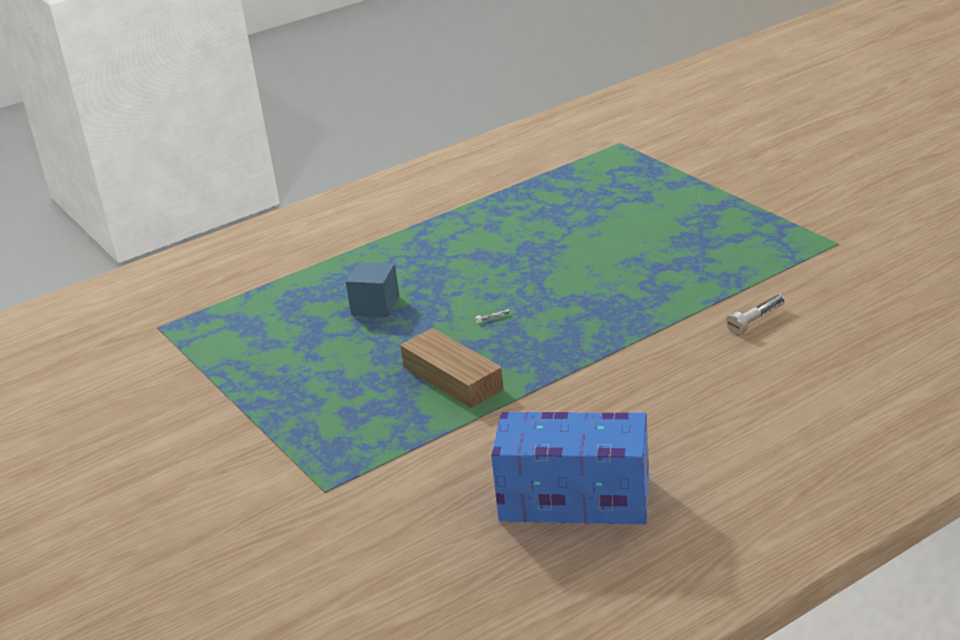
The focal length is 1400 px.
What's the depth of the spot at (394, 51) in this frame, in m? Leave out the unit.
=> 4.73
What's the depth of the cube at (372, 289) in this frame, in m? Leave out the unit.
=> 1.48
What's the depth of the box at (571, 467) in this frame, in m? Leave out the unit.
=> 1.15
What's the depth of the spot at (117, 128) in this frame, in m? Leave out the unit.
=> 3.46
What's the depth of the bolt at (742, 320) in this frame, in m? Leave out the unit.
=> 1.39
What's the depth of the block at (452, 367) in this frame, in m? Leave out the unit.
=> 1.36
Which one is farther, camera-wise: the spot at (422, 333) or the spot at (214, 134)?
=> spot at (214, 134)
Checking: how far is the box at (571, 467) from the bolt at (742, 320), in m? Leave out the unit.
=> 0.33
